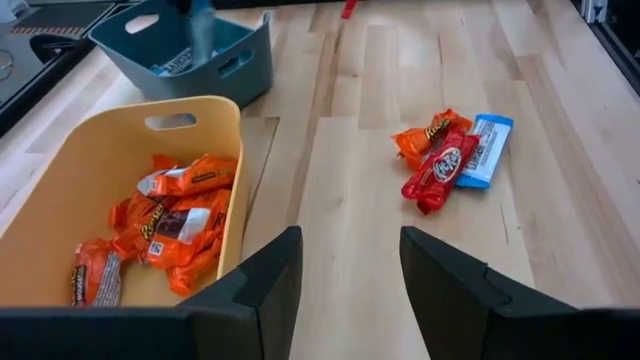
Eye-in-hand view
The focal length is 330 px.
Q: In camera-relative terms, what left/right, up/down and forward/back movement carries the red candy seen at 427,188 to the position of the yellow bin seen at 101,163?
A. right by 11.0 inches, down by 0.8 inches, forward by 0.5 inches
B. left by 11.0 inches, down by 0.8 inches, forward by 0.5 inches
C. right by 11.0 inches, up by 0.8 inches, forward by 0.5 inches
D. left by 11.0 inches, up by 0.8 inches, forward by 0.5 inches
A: D
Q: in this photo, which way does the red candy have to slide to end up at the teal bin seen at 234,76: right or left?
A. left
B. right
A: A
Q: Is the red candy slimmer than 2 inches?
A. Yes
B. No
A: A
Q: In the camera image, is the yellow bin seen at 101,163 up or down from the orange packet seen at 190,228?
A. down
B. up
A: B
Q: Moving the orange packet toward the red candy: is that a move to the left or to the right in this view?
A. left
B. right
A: B
